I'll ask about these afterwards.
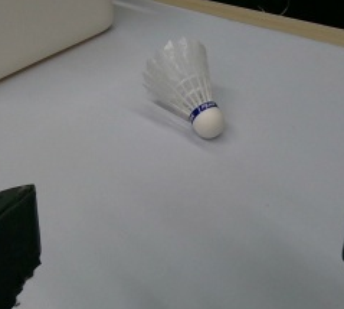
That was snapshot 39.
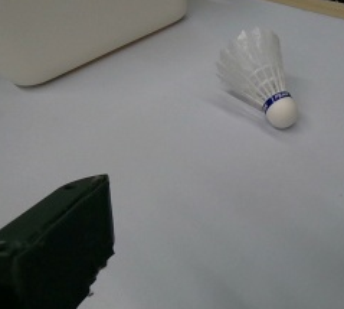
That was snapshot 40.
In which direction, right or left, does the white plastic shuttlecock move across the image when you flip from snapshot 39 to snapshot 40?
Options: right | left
right
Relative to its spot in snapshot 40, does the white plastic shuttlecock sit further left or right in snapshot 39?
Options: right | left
left
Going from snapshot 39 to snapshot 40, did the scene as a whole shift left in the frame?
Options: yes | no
no
